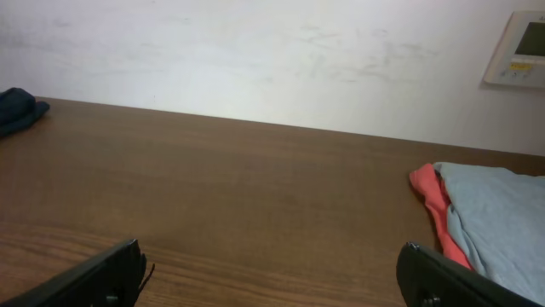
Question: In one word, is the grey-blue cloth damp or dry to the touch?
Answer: Unknown

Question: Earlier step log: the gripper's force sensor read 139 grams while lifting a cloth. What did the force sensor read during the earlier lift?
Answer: 139 grams

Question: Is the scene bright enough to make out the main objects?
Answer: Yes, it's adequately lit.

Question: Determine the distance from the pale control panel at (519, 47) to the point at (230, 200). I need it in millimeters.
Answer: 565

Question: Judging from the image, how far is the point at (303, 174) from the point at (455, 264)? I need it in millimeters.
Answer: 385

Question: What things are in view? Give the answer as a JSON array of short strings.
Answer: ["brown wooden surface", "pale wall", "dark bundled cloth", "red cloth", "light grey-blue cloth", "white wall-mounted device with a screen", "two black gripper fingers"]

